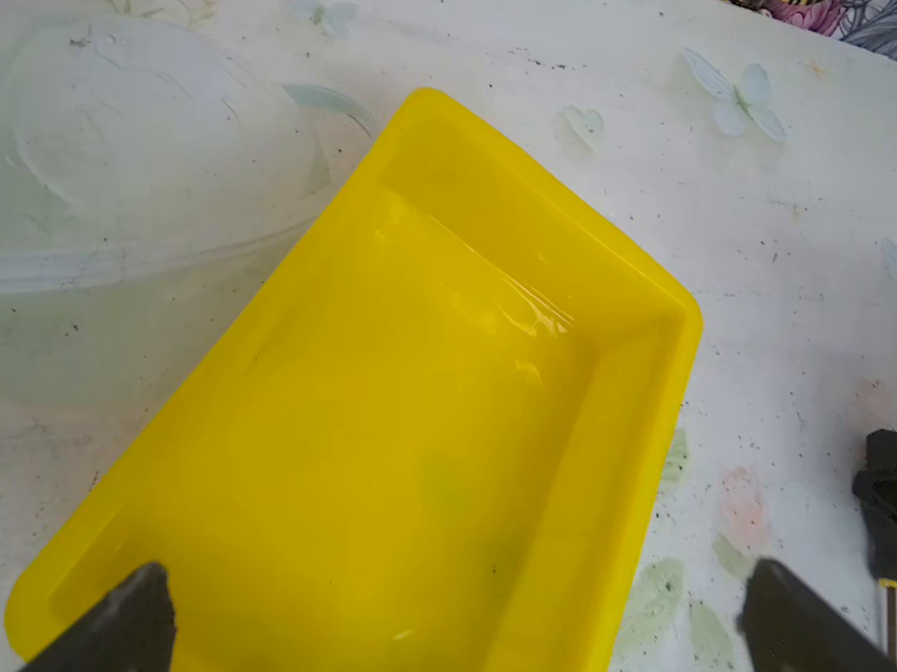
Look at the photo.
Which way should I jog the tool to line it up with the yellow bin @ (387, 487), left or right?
left
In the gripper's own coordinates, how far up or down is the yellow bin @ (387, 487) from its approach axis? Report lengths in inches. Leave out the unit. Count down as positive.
4.5
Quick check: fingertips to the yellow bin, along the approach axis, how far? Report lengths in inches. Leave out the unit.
5.3
